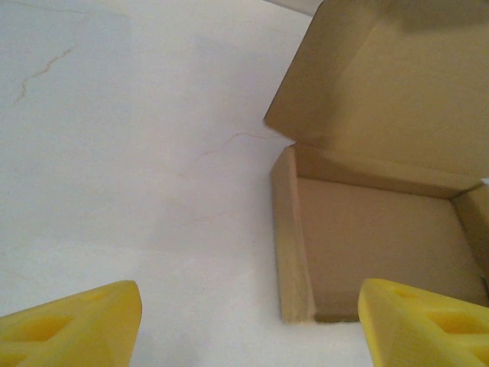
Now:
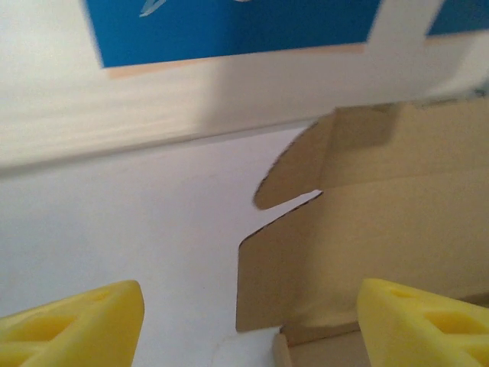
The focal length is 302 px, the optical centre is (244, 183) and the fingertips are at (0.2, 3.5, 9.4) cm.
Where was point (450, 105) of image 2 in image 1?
out of view
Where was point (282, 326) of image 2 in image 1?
[294, 143]
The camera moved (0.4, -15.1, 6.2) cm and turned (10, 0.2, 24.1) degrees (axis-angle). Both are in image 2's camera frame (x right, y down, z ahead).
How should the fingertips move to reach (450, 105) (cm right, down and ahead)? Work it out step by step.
Same point in image 1: out of view, so can't triangulate
Estimated depth ≈ 14.1 cm
Right of the camera = (x - centre x) * depth / focal length = (450 - 244) * 14.1 / 302 = 9.6 cm
Down from the camera = (y - centre y) * depth / focal length = (105 - 183) * 14.1 / 302 = -3.6 cm
From the fingertips = (right, down, depth) - fingertips = (9.6, -3.6, 14.1) - (0.2, 3.5, 9.4) = (9.4, -7.1, 4.7) cm
Between the fingers? no
